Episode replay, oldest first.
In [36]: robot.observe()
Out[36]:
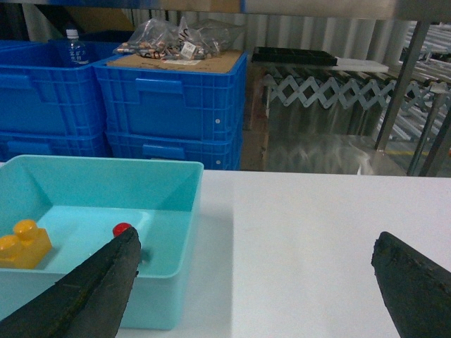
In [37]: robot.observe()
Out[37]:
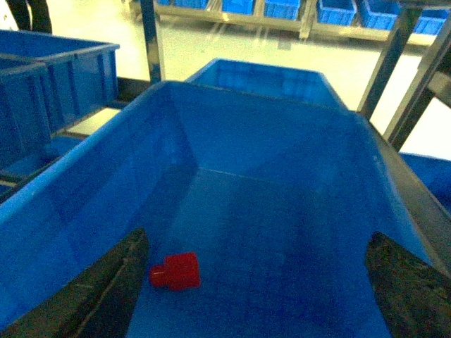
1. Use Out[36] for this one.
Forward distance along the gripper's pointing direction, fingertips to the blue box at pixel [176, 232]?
273 millimeters
